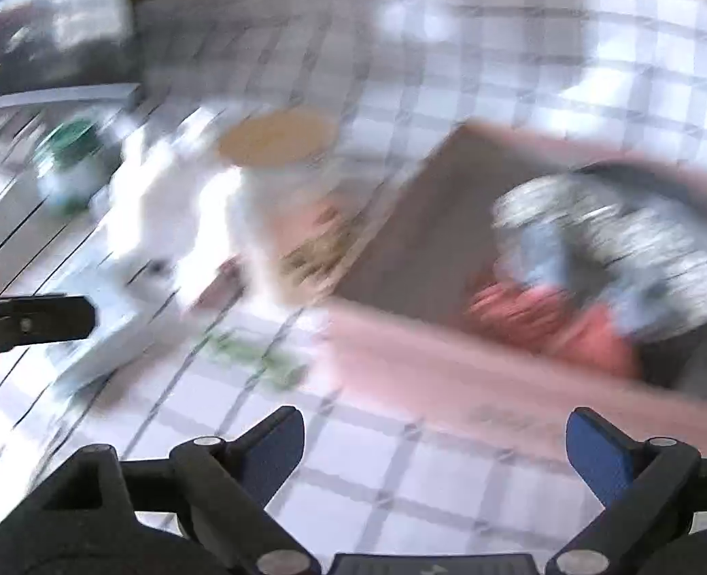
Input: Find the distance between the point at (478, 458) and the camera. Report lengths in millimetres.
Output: 231 millimetres.
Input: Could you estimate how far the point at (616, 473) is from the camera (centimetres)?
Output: Roughly 9.1 centimetres.
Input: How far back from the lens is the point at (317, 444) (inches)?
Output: Its depth is about 9.8 inches.
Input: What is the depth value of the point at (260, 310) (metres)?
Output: I'd estimate 0.323 metres.
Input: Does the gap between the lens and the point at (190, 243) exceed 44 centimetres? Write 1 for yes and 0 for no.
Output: 0
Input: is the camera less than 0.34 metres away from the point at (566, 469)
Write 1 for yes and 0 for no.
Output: 1
